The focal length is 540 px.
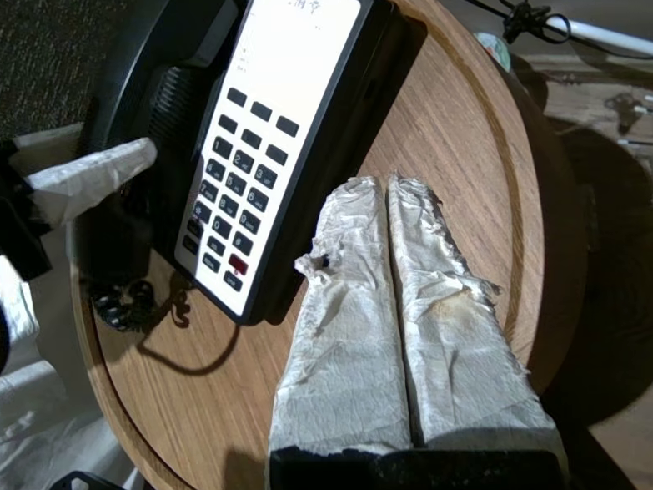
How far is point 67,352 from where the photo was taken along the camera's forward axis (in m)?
0.691

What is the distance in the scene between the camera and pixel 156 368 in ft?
1.441

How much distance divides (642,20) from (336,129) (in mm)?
438

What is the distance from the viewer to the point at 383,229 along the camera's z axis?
103 millimetres

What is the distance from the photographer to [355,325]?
0.278 feet

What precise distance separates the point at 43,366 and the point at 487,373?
70.9cm

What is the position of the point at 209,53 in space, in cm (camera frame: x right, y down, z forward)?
(-6.9, -11.3, 31.5)

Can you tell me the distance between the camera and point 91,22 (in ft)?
1.965

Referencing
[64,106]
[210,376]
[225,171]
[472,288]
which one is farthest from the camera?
[64,106]

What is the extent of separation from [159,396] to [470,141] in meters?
0.315

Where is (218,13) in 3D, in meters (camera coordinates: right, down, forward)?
(-0.062, -0.132, 0.305)

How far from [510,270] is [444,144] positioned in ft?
0.247

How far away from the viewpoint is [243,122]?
31.7 centimetres

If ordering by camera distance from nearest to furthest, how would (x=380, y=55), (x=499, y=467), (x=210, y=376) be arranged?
(x=499, y=467)
(x=380, y=55)
(x=210, y=376)

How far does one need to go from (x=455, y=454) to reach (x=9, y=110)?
2.046ft

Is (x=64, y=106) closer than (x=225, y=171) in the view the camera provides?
No

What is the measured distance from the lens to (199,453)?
41.0cm

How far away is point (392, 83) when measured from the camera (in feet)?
0.984

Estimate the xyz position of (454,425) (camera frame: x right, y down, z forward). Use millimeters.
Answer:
(17, 24, 73)

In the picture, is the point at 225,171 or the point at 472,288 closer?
the point at 472,288

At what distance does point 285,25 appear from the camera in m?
0.286

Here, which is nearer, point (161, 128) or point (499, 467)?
point (499, 467)

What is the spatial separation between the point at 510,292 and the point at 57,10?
1.826 feet
